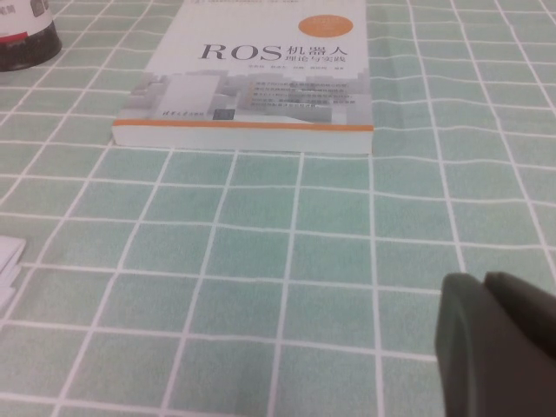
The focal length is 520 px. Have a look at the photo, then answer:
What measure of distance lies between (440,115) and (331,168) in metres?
0.11

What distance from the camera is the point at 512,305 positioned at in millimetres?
97

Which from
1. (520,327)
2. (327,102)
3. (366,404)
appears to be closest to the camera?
(520,327)

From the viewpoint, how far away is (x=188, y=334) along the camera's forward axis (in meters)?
0.26

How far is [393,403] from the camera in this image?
0.762 ft

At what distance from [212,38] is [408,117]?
0.662ft

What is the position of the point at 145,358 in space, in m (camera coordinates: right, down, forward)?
(-0.060, 0.069, 0.254)

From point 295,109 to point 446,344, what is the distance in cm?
29.8

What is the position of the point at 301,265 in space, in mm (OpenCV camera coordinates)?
(17, 29, 296)

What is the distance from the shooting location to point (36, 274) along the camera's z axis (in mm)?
298

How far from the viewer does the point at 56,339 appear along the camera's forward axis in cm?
26.4

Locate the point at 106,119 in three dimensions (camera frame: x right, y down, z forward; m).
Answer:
(-0.132, -0.076, 0.423)

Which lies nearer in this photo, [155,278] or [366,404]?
[366,404]

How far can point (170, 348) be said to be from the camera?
0.26 m

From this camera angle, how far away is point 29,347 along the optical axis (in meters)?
0.26

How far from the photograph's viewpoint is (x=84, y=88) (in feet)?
1.52

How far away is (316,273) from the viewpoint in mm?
291

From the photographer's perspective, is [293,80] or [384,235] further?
[293,80]

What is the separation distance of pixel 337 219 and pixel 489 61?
260 mm

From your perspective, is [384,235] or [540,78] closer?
[384,235]

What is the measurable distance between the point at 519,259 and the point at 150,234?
8.40 inches

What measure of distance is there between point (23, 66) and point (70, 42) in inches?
2.65

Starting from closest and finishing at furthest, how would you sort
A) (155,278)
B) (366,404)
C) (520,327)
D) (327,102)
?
(520,327) < (366,404) < (155,278) < (327,102)
